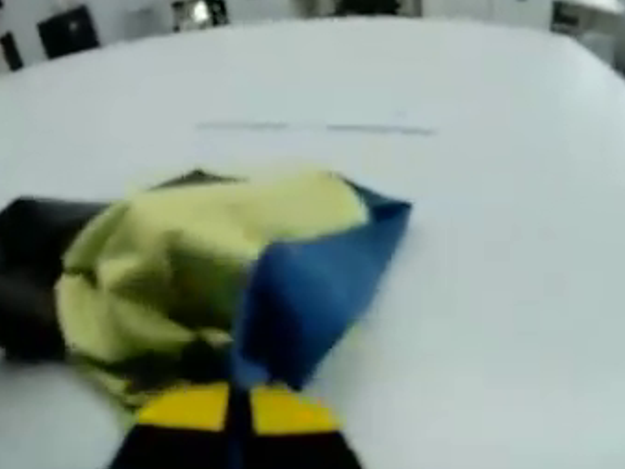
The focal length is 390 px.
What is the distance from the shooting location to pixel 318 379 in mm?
212

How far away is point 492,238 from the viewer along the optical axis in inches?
11.20

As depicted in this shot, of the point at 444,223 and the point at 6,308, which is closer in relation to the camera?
the point at 6,308

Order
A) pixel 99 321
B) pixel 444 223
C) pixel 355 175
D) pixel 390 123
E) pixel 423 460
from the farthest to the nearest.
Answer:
1. pixel 390 123
2. pixel 355 175
3. pixel 444 223
4. pixel 99 321
5. pixel 423 460

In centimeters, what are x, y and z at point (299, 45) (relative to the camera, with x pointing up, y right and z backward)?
(38.0, -1.4, -72.2)

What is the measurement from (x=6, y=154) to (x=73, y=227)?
0.402 meters

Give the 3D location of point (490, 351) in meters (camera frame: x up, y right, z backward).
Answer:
(-0.071, 0.112, -0.214)

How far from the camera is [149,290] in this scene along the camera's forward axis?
7.09 inches

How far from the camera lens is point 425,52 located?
0.636 m

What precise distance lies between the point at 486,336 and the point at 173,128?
1.420ft

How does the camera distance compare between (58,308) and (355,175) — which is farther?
(355,175)

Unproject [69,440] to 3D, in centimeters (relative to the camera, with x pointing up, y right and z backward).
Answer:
(-12.8, -13.5, -17.4)

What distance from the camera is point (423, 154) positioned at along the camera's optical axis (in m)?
0.377

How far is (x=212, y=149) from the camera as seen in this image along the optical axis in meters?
0.418

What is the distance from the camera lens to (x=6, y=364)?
0.208m

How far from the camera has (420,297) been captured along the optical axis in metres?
0.251

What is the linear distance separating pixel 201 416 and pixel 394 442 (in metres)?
0.131

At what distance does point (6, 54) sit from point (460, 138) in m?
3.707

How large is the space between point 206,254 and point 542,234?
26.3cm

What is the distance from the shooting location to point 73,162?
43.4cm

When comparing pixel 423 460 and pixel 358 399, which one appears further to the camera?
pixel 358 399

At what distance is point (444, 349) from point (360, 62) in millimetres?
527

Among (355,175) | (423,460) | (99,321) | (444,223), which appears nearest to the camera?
(423,460)
